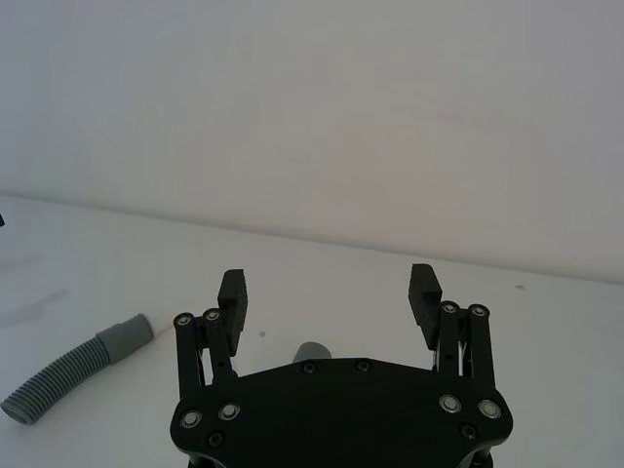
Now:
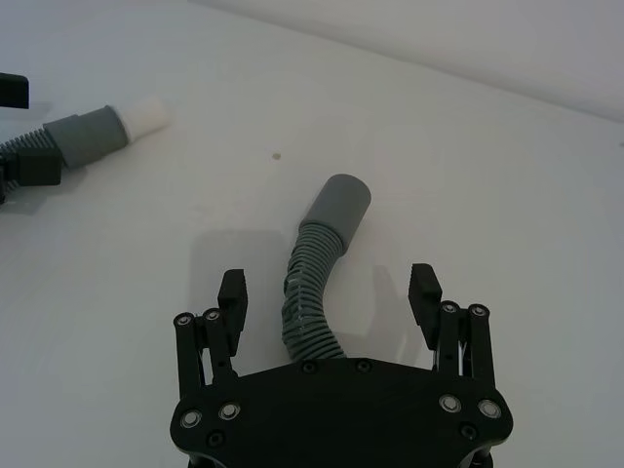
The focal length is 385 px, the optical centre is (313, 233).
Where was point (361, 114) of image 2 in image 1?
[322, 292]
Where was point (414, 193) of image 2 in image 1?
[367, 348]
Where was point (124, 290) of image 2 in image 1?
[155, 453]
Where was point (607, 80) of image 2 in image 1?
[497, 243]
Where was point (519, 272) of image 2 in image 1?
hidden
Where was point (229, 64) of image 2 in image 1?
[221, 267]
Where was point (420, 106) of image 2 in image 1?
[366, 280]
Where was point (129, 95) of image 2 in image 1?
[149, 300]
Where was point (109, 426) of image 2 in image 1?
out of view
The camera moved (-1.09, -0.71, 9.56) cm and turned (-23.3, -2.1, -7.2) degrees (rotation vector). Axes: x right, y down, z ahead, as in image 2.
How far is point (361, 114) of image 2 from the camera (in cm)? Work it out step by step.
Same point in image 1: (322, 292)
Lens distortion: small
Corrected for the turn = (322, 292) rotated by (23.3, 2.1, 7.2) degrees = (339, 135)
Parallax in x = 339 - 361 = -22 px
Pixels from centre = 339 - 313 = 26 px
Depth = (focal length * move right - pixels from centre * move ahead) / parallax = (385 * (-1.09) - 26 * 9.56) / (-22) = (-419.65 - 248.56) / (-22) = -668.21 / (-22) = 30.4 cm
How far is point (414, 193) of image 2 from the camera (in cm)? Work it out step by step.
Same point in image 1: (367, 348)
Lens distortion: small
Corrected for the turn = (367, 348) rotated by (23.3, 2.1, 7.2) degrees = (375, 195)
Parallax in x = 375 - 414 = -39 px
Pixels from centre = 375 - 313 = 62 px
Depth = (focal length * move right - pixels from centre * move ahead) / parallax = (385 * (-1.09) - 62 * 9.56) / (-39) = (-419.65 - 592.72) / (-39) = -1012.37 / (-39) = 26.0 cm
